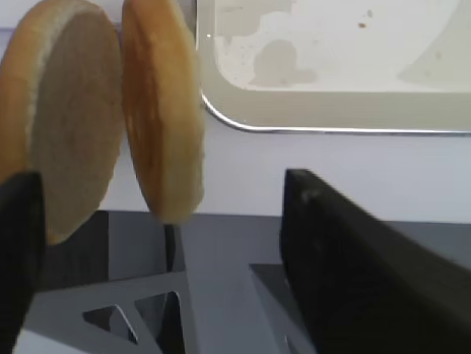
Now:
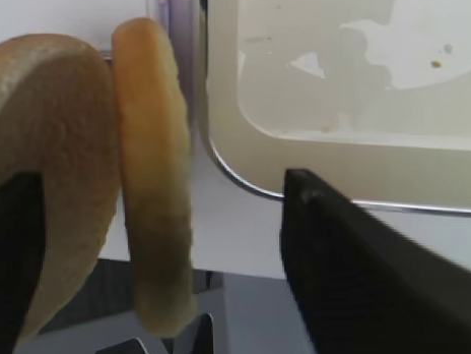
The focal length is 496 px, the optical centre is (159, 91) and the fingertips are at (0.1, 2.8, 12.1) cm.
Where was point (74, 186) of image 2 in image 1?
[92, 123]
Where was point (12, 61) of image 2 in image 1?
[59, 9]
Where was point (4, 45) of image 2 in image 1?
out of view
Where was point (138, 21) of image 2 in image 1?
out of view
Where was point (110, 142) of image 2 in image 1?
[115, 95]
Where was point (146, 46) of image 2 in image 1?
out of view
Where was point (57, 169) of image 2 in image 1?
[82, 106]
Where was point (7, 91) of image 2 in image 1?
[59, 28]
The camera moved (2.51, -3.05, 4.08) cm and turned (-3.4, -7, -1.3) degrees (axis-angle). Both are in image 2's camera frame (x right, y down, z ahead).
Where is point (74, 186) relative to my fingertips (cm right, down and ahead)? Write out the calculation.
Match in image 1: (92, 123)
Lens distortion: small
With the camera's turn undone = (92, 123) rotated by (3.4, 7, 1.3) degrees = (153, 93)
Parallax in y = 93 − 186 = -93 px
Pixels from centre = 93 − 91 = 2 px
Depth = (focal length × move down − pixels from centre × move ahead) / parallax = (496 × (-3.05) − 2 × 4.08) / (-93) = (-1512.8 − 8.16) / (-93) = -1520.96 / (-93) = 16.4 cm
Right of the camera = (x − centre x) × depth / focal length = (74 − 159) × 16.4 / 496 = -2.8 cm
Down from the camera = (y − centre y) × depth / focal length = (186 − 91) × 16.4 / 496 = 3.1 cm
From the fingertips = (right, down, depth) − fingertips = (-2.8, 3.1, 16.4) − (0.1, 2.8, 12.1) = (-2.9, 0.3, 4.3) cm
If I closed now, would that point be between the fingertips? no
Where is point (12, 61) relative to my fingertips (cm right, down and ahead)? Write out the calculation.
Match in image 1: (59, 9)
Lens distortion: small
With the camera's turn undone = (59, 9) rotated by (3.4, 7, 1.3) degrees = (122, -22)
Parallax in x = 122 − 12 = 110 px
Pixels from centre = 122 − 159 = -37 px
Depth = (focal length × move right − pixels from centre × move ahead) / parallax = (496 × 2.51 − (-37) × 4.08) / 110 = (1244.96 − (-150.96)) / 110 = 1395.92 / 110 = 12.7 cm
Right of the camera = (x − centre x) × depth / focal length = (12 − 159) × 12.7 / 496 = -3.8 cm
Down from the camera = (y − centre y) × depth / focal length = (61 − 91) × 12.7 / 496 = -0.8 cm
From the fingertips = (right, down, depth) − fingertips = (-3.8, -0.8, 12.7) − (0.1, 2.8, 12.1) = (-3.9, -3.6, 0.6) cm
If I closed now, would that point be between the fingertips? no
